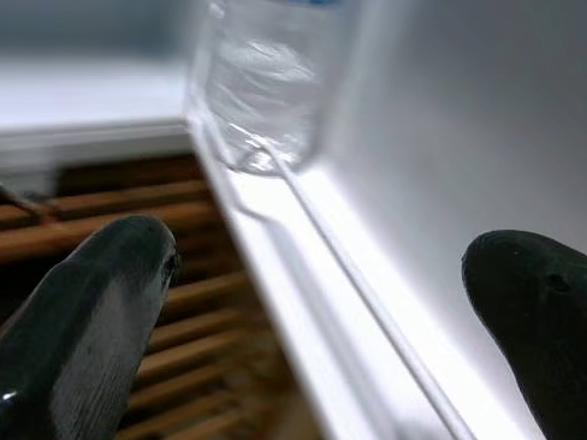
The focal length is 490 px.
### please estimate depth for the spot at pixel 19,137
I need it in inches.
13.0

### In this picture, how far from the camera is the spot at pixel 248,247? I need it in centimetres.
24.4

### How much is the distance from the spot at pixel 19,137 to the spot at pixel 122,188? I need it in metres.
0.077

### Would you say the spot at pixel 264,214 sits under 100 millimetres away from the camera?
no

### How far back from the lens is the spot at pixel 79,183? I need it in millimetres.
360

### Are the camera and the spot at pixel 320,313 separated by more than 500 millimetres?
no

